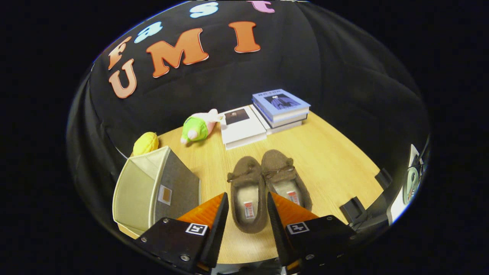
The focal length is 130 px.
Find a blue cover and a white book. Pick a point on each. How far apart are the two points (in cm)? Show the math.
Blue cover: pixel (277, 102), depth ≈ 46.3 cm
White book: pixel (243, 131), depth ≈ 45.7 cm
Gap across the image ≈ 18.9 cm
Depth gap = 46.3 − 45.7 = 0.6 cm
Straight-line distance = √(gap across the image² + depth gap²) = √(18.9² + 0.6²) = 18.9 cm
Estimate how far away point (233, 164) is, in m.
0.38
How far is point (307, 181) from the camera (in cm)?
28.4
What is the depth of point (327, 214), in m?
0.19
